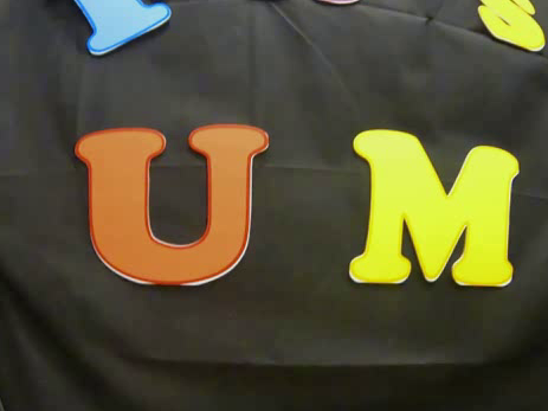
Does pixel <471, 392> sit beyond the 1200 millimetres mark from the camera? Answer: No
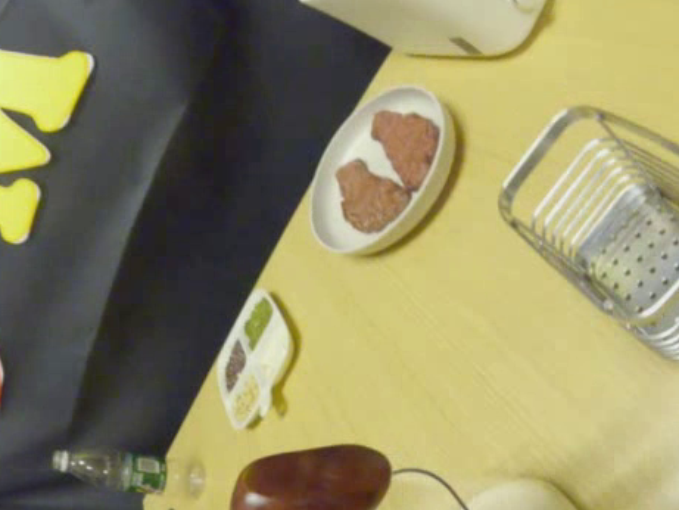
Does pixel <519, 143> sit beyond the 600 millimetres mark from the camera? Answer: No
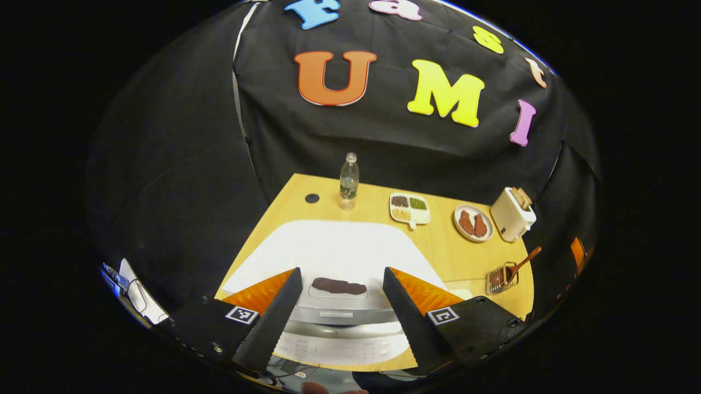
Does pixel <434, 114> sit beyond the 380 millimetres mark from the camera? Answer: Yes
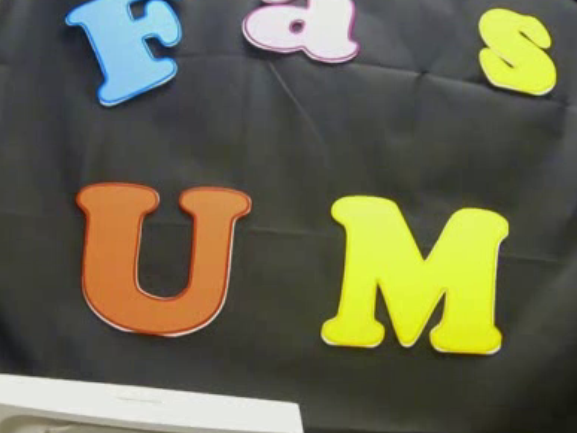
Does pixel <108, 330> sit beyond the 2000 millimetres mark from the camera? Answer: No
